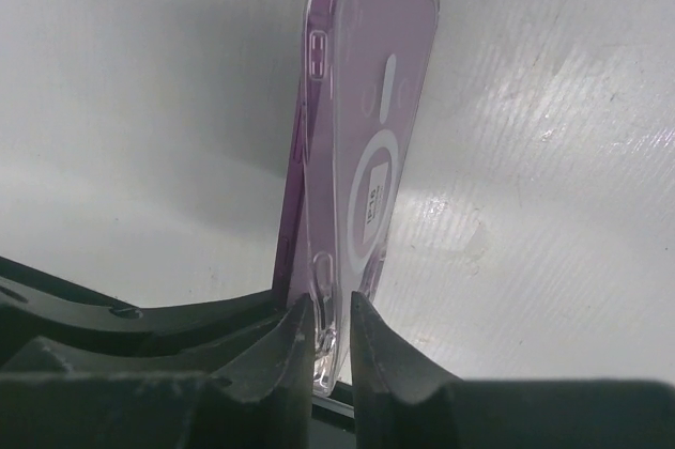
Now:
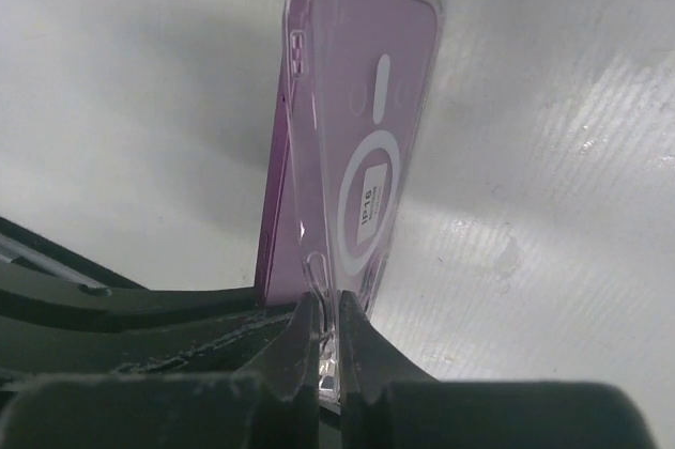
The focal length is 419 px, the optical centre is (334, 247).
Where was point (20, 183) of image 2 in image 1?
out of view
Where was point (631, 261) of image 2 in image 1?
[586, 238]
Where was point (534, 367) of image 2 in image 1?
[502, 341]
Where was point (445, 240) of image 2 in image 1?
[418, 227]
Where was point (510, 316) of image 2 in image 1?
[480, 296]
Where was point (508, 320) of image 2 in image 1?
[478, 299]
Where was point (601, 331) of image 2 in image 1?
[561, 304]
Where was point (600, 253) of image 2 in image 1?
[560, 233]
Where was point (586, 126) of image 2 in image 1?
[547, 115]
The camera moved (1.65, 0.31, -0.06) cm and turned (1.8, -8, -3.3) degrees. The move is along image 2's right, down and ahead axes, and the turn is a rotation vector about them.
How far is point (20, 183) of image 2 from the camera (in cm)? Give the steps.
Same point in image 1: out of view, so can't triangulate
Depth by eye ≈ 27.8 cm
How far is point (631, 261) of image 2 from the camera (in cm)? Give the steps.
Same point in image 1: (586, 238)
Lens distortion: small
Without the rotation = (586, 238) rotated by (-1.8, 8, 3.3) degrees = (673, 269)
Disparity in x = 673 - 631 = 42 px
Pixels from centre = 673 - 334 = 339 px
Depth = (focal length · move right - pixels from centre · move ahead) / disparity = (419 · 1.65 - 339 · (-0.06)) / 42 = (691.35 - (-20.34)) / 42 = 711.69 / 42 = 16.9 cm
